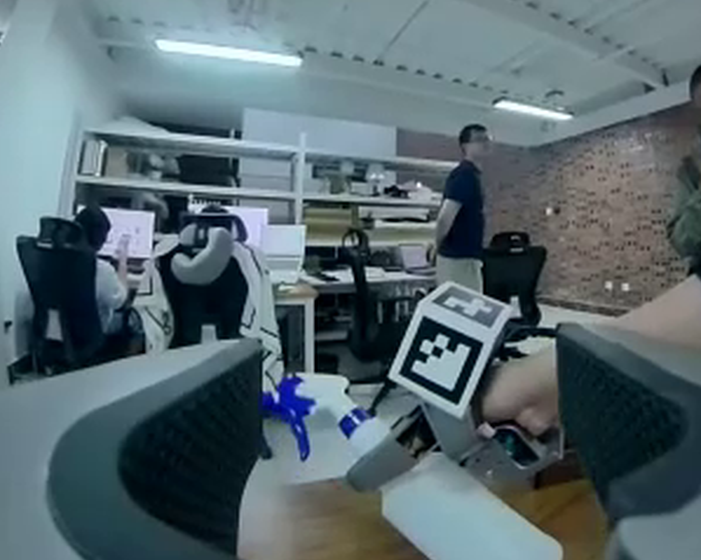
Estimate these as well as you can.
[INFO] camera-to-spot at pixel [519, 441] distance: 0.26 m
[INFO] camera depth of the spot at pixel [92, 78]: 2.43 m
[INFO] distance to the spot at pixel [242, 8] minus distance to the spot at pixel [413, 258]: -0.88 m
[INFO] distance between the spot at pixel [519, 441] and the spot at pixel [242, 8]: 3.07 m
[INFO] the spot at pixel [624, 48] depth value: 2.08 m
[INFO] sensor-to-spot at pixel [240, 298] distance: 1.67 m
